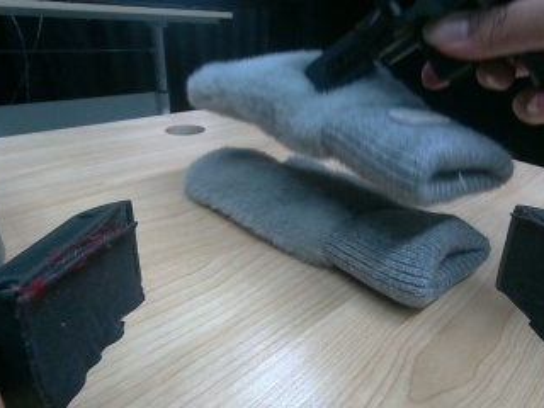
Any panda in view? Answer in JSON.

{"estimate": false}

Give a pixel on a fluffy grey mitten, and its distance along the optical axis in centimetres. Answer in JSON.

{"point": [366, 119], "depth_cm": 18.5}

